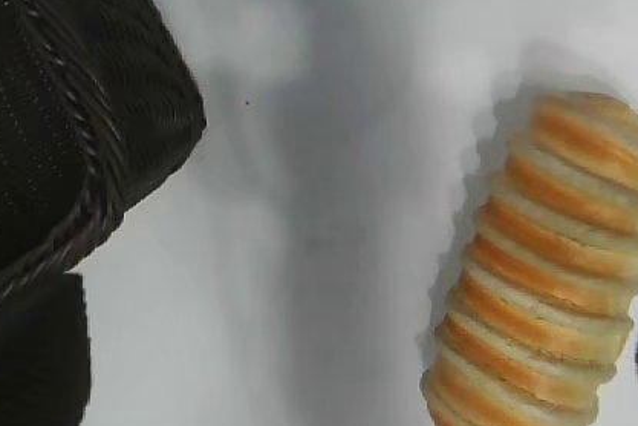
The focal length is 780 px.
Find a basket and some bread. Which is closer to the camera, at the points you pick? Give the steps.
Basket: pixel (29, 101), depth: about 38.7 cm
Bread: pixel (533, 333), depth: about 26.1 cm
Compare the depths: 26.1 < 38.7
Closer to the camera: bread
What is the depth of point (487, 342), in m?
0.270
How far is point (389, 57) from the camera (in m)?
0.331
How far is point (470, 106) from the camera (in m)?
0.315
